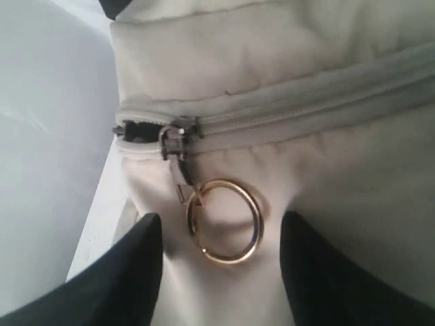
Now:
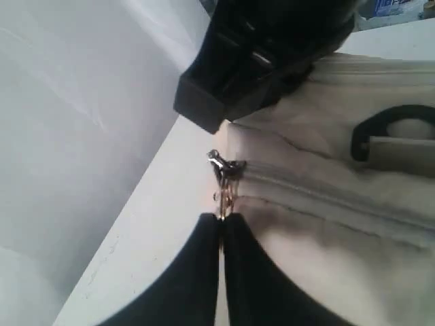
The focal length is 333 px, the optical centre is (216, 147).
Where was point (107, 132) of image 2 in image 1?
[54, 131]
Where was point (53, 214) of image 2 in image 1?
[16, 235]
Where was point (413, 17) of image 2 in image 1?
out of view
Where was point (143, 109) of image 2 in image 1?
[92, 98]
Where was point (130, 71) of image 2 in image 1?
[63, 60]
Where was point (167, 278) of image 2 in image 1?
on the gripper
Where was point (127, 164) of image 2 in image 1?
[90, 161]
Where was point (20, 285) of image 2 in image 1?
out of view
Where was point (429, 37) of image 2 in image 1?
out of view
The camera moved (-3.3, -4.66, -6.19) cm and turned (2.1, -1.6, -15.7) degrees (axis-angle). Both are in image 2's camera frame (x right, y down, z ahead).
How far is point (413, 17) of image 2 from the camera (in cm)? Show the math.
Match in image 1: out of view, so can't triangulate
Depth by eye ≈ 142.0 cm
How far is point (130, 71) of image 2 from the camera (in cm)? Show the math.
Match in image 1: (63, 60)
Lens distortion: small
Without the rotation = (63, 60) rotated by (-2.1, 1.6, 15.7) degrees = (102, 38)
Parallax in y = 38 - 71 = -33 px
Pixels from centre = 38 - 147 = -109 px
Depth = (focal length * move down - pixels from centre * move ahead) / parallax = (333 * (-4.66) - (-109) * (-6.19)) / (-33) = (-1551.78 - 674.71) / (-33) = -2226.49 / (-33) = 67.5 cm
